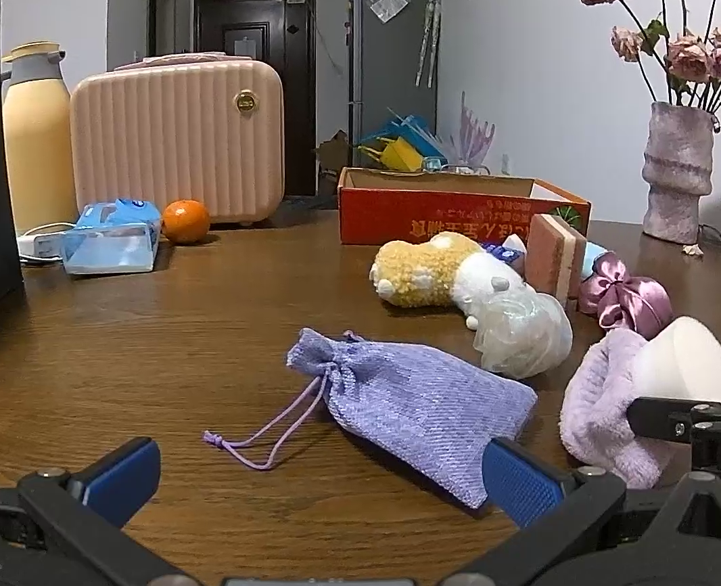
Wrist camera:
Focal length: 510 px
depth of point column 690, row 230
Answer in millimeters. 758 mm
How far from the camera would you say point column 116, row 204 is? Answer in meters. 0.548 m
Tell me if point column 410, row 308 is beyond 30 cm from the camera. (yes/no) Yes
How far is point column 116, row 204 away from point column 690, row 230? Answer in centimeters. 90.3 cm
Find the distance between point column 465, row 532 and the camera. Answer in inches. 7.9 in
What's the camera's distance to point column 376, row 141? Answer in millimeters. 3019 mm
